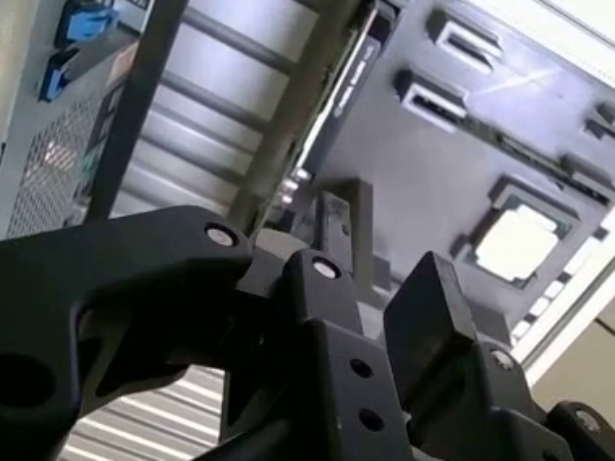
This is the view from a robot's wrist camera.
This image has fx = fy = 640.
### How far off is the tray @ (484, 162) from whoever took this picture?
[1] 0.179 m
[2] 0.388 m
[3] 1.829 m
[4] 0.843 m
[2]

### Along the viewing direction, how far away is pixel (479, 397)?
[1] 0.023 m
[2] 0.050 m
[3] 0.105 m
[3]

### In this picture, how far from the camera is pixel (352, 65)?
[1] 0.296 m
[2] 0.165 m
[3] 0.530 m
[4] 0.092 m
[1]

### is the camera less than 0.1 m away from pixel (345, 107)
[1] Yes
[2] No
[2]

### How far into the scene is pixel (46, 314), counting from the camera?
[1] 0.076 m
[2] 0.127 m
[1]

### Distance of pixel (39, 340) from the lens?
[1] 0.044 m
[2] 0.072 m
[2]

